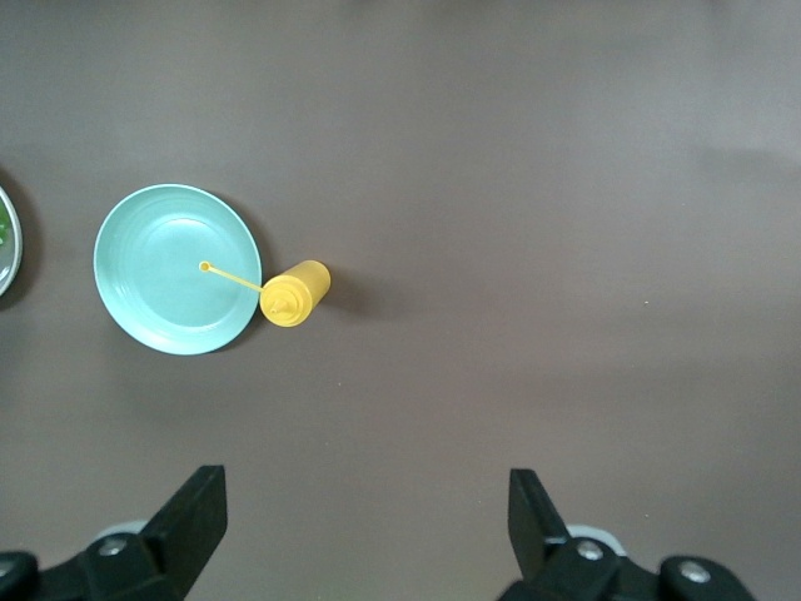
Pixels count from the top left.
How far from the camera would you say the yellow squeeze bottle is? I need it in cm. Somewhere near 43.1cm.
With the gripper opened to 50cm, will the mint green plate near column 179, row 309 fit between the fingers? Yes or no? Yes
